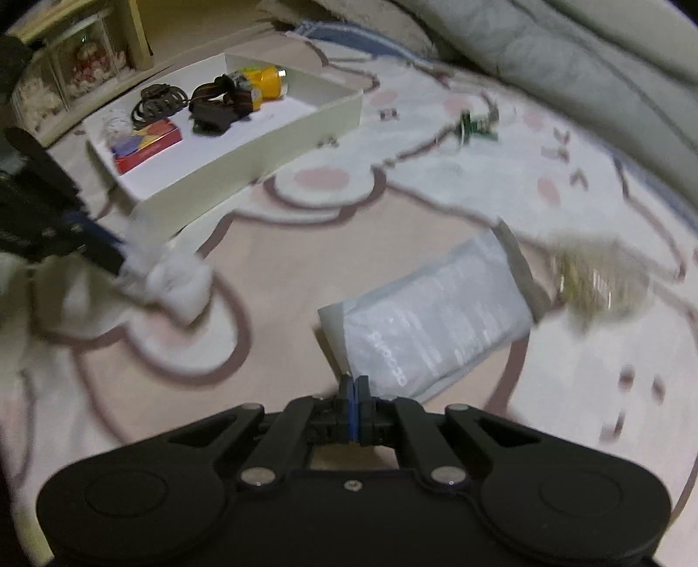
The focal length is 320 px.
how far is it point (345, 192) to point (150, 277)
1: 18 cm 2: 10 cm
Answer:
1
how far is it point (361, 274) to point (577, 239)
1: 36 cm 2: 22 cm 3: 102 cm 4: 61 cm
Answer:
2
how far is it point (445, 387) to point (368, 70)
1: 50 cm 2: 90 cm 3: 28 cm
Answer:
1
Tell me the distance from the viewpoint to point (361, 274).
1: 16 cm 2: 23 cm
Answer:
2
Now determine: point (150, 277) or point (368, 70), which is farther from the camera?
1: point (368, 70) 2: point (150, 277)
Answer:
1
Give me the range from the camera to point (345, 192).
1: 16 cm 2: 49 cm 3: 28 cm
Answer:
3
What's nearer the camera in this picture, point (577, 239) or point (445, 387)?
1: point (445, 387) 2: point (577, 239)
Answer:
1
